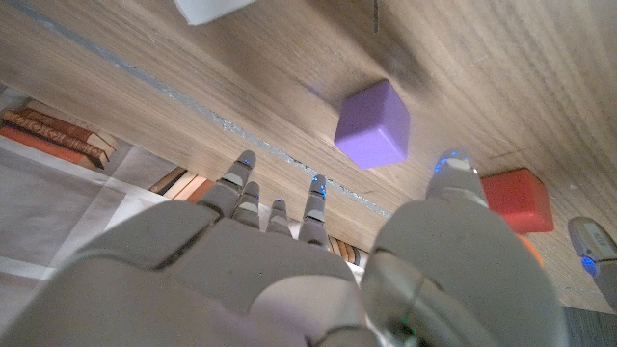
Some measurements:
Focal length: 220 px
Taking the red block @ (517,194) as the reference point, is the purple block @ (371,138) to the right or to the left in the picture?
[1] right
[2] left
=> [2] left
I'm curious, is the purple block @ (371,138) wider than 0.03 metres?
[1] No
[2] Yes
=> [2] Yes
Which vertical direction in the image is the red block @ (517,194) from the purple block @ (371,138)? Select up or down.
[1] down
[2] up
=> [1] down
